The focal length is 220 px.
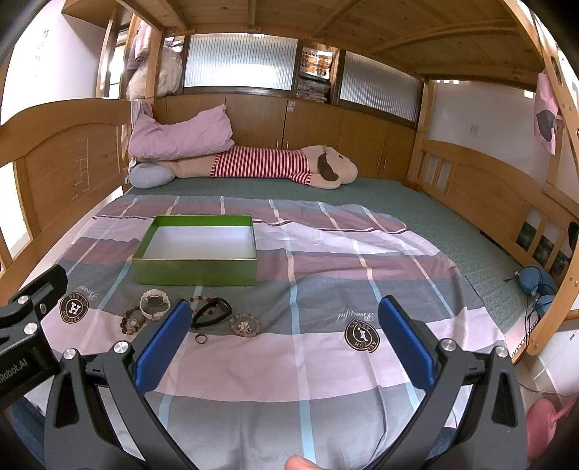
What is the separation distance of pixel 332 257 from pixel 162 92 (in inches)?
53.07

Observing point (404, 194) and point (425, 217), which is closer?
point (425, 217)

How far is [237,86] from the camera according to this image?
3.813ft

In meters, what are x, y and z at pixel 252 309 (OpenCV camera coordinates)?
(-0.065, 0.144, 0.416)

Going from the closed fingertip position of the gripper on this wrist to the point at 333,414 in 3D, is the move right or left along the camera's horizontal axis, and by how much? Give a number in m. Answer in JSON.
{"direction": "right", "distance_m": 0.067}

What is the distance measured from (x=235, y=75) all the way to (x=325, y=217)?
1.094 m

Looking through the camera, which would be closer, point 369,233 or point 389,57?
point 369,233

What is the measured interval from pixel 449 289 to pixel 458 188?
3.255ft

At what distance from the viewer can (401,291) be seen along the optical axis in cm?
49.9

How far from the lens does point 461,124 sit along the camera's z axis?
1.029 m

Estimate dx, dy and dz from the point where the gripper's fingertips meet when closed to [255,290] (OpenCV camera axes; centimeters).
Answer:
(-6.7, 8.1, 33.3)

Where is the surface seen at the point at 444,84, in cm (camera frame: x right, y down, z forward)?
(120.7, -115.2, 107.4)

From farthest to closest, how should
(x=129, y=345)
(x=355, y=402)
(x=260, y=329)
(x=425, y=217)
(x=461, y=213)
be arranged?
(x=461, y=213)
(x=425, y=217)
(x=260, y=329)
(x=355, y=402)
(x=129, y=345)

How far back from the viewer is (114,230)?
572mm

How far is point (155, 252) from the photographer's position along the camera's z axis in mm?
499

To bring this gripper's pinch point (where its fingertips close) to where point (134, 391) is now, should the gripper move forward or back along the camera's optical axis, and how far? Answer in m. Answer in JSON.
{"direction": "back", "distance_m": 0.086}

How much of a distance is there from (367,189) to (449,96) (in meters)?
1.059

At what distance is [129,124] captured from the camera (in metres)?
0.808

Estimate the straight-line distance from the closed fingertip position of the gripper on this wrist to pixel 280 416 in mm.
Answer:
244

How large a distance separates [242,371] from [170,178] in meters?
0.982

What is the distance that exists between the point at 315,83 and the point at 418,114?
2.842 ft

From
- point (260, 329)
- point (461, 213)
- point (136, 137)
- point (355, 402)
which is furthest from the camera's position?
point (461, 213)

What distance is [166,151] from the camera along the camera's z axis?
0.890 metres

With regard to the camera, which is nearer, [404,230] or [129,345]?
[129,345]

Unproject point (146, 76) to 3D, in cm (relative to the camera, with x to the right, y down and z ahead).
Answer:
(-84.8, -96.2, 88.5)

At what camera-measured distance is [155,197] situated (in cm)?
81.5

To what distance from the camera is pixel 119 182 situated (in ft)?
2.703
